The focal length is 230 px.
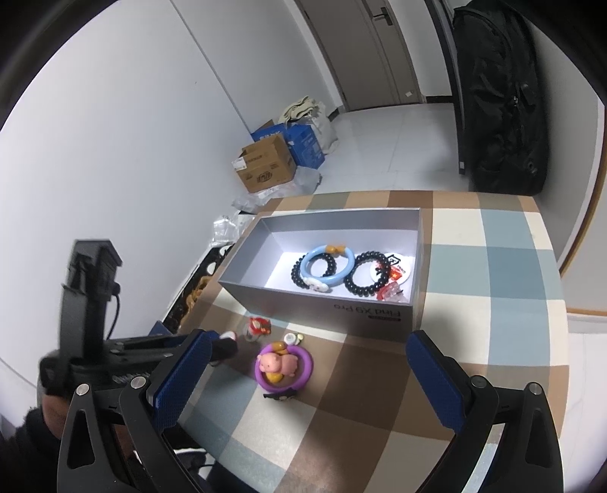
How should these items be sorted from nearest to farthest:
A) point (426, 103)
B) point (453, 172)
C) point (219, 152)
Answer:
point (453, 172) < point (219, 152) < point (426, 103)

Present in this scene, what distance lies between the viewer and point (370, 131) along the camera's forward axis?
153.0 cm

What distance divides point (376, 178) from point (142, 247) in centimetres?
114.0

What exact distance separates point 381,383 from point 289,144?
1.278 metres

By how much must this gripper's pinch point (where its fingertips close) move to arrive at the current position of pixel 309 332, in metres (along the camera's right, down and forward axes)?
(-0.002, 0.029, 0.086)

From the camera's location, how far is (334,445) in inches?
5.39

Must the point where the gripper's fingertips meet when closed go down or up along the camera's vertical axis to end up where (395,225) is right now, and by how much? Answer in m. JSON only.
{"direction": "up", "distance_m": 0.071}

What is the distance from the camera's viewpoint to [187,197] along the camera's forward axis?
3.152ft

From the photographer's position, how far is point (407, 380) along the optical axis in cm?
15.1

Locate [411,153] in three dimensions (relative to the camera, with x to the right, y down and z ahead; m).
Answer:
(0.583, -0.632, 1.142)

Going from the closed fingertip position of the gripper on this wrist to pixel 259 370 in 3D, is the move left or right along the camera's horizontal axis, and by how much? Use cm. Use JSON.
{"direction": "left", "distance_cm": 4.7}

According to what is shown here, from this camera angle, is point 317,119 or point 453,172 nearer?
point 453,172

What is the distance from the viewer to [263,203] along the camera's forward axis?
1.085 meters

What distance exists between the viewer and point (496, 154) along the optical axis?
0.948 ft

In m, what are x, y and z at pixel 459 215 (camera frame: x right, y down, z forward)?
(0.177, -0.057, 0.232)

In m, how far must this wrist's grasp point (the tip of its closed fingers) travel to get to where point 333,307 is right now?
0.039

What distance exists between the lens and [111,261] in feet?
0.551

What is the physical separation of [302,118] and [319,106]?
0.217 m

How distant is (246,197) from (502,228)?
1.142 m

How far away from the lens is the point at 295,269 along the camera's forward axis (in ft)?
0.880

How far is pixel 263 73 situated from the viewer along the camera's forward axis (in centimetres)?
119.9

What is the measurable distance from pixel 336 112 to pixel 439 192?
7.774 ft

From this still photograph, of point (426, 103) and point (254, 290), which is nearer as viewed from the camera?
point (254, 290)

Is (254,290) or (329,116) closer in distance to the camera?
(254,290)

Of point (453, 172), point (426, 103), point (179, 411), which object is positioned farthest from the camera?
point (426, 103)

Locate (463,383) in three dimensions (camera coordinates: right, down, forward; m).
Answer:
(0.053, 0.042, 0.060)

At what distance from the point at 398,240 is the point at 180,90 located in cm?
122.1
